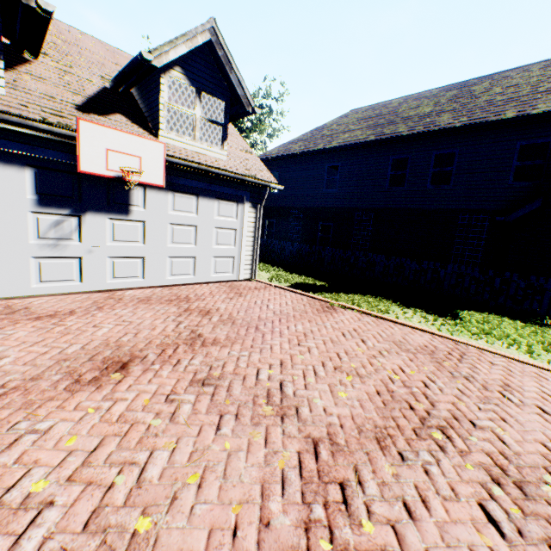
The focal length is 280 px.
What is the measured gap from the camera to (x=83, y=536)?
1.75m

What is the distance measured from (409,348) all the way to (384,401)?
2.24 metres

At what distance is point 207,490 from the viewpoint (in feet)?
7.03

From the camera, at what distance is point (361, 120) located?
59.0ft

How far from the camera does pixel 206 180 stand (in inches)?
320

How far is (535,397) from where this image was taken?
4.14 m

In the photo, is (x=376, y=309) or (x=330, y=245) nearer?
(x=376, y=309)

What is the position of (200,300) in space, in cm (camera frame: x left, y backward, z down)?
(194, -709, 63)

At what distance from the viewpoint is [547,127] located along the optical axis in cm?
1018

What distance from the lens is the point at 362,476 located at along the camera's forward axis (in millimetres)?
2416

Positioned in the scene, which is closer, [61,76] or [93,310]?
[93,310]

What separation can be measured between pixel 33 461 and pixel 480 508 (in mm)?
3668

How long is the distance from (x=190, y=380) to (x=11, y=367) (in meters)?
2.20

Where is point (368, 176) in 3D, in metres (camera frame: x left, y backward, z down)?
(-5.11, -15.08, -5.40)

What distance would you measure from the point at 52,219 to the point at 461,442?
7.94m

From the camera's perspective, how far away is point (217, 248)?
29.2ft

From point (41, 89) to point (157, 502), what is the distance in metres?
8.03

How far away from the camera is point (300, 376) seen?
3.94 meters

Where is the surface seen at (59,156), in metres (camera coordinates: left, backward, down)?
(4.48, -5.73, -2.48)

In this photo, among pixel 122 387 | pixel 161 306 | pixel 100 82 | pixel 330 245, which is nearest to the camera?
pixel 122 387

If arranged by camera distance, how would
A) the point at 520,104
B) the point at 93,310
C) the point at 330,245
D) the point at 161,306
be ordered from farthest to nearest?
the point at 330,245 > the point at 520,104 > the point at 161,306 > the point at 93,310

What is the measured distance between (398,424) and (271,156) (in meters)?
19.8

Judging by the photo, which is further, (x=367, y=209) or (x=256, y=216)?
(x=367, y=209)
